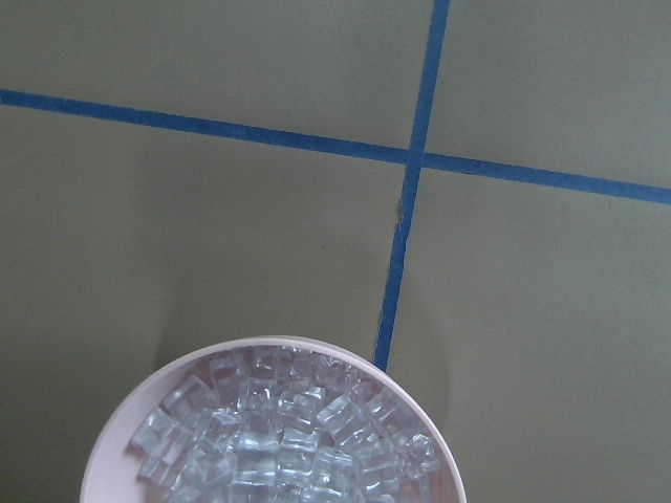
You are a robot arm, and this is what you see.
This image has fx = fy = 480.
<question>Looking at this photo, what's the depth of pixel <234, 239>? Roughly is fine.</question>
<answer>34 centimeters.</answer>
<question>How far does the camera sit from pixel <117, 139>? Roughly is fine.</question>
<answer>34 centimeters.</answer>
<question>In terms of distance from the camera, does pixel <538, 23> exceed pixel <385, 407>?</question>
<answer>Yes.</answer>
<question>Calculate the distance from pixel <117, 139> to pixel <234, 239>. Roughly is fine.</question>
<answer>11 centimeters.</answer>
